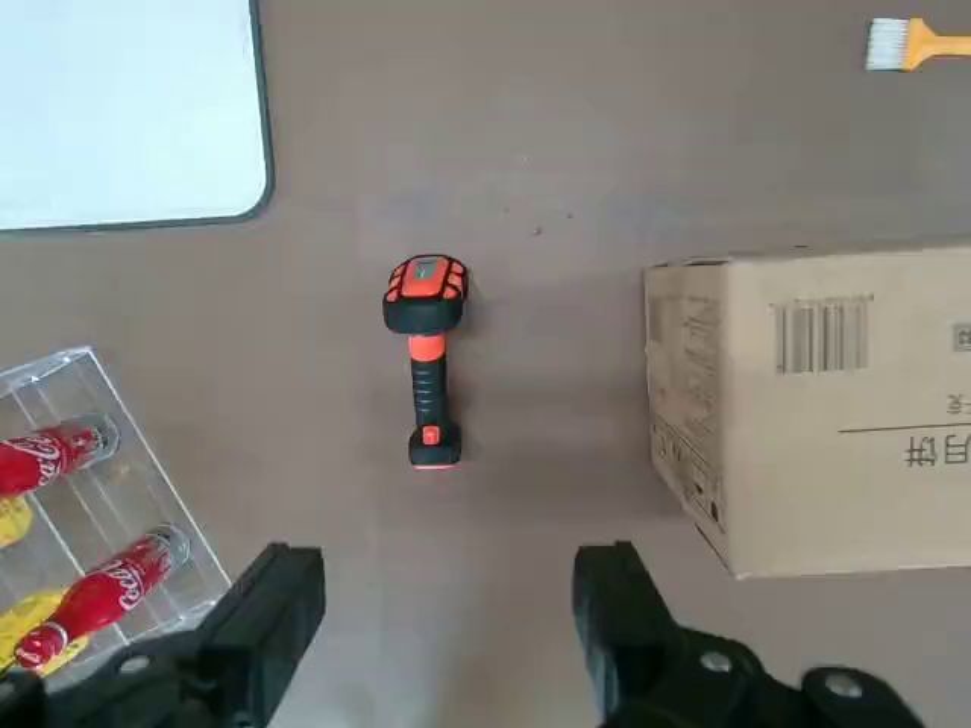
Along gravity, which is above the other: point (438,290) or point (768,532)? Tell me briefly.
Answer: It's point (768,532).
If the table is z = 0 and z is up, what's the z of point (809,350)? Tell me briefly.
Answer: Its height is 0.238 meters.
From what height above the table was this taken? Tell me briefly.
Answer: It's 0.589 meters up.
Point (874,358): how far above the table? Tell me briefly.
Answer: It's 0.238 meters up.
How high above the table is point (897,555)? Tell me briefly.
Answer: Its height is 0.241 meters.
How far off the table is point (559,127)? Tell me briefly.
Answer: It's 0.000 meters up.
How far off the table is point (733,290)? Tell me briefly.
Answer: It's 0.235 meters up.
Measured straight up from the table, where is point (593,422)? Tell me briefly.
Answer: It's 0.000 meters up.
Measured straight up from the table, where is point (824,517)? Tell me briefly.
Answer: Its height is 0.239 meters.
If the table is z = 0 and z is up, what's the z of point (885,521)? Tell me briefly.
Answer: Its height is 0.240 meters.
